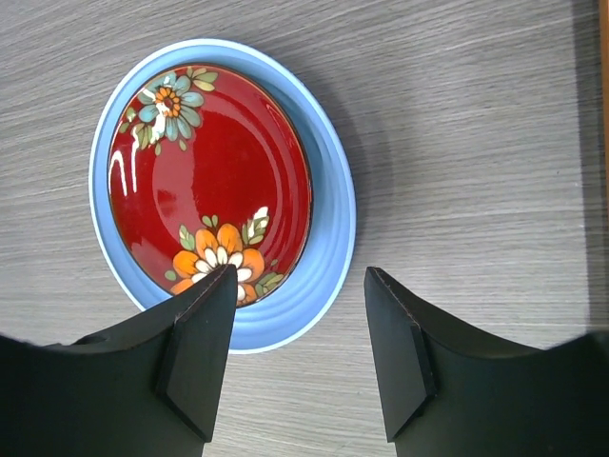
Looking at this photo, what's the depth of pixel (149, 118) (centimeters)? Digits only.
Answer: 24.6
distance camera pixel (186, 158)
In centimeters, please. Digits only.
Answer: 24.7
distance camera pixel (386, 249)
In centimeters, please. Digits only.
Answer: 22.5
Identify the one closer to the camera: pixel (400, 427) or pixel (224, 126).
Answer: pixel (400, 427)
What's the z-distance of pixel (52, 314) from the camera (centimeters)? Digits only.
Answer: 35.7
